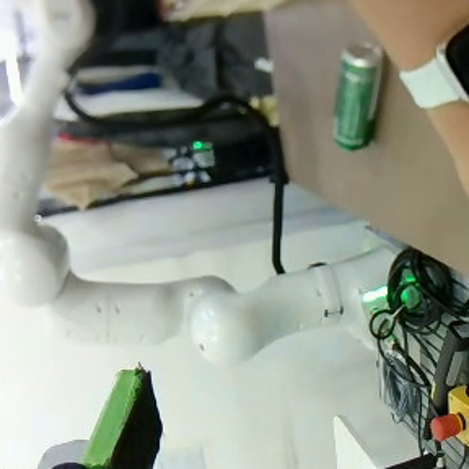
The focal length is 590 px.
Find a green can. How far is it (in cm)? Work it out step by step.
Pixel: (360, 95)
Opposite edges: (351, 151), (364, 42)
Apparent span = √((364 − 351)² + (151 − 42)²) = 110 px
Actual span ≈ 13.5 cm
Distance = focal length × actual span ÷ apparent span = 590 × 13.5 ÷ 110 = 72.4 cm
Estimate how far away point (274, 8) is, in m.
1.02
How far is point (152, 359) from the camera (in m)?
1.81
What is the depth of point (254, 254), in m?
1.84
